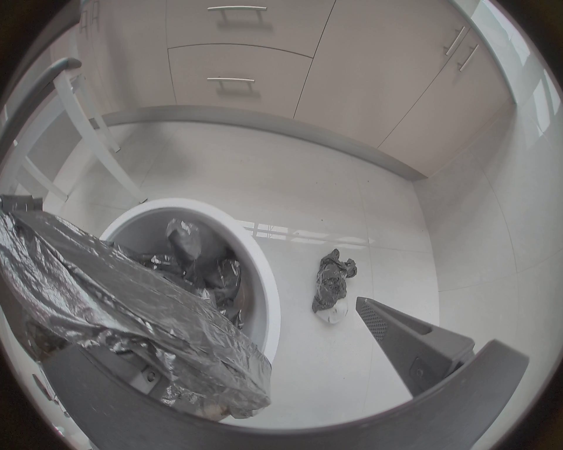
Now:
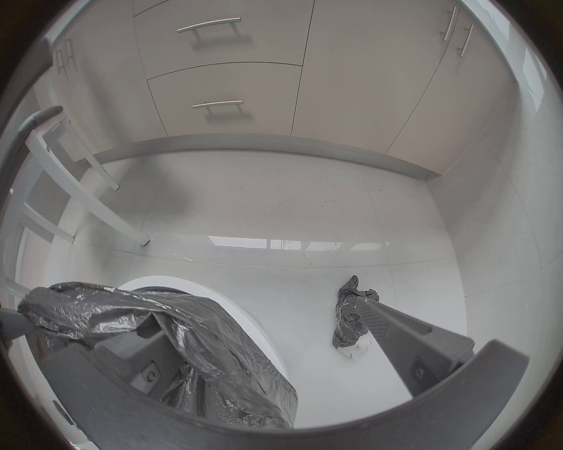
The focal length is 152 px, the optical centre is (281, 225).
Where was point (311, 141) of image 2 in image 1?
[310, 128]
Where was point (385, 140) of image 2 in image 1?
[378, 136]
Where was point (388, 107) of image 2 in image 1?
[384, 107]
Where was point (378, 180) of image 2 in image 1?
[368, 172]
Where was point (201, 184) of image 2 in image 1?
[203, 153]
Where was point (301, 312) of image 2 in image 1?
[285, 275]
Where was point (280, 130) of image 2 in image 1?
[284, 112]
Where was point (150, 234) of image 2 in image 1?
[148, 193]
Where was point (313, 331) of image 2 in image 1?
[295, 294]
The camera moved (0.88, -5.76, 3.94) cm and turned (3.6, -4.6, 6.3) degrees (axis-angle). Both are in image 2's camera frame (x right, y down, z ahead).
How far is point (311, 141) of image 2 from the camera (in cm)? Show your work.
Same point in image 1: (310, 128)
Lens distortion: too large to triangulate
Depth by eye ≈ 52.6 cm
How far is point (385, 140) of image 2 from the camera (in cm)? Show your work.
Same point in image 1: (378, 136)
Lens distortion: too large to triangulate
Depth by eye ≈ 43.9 cm
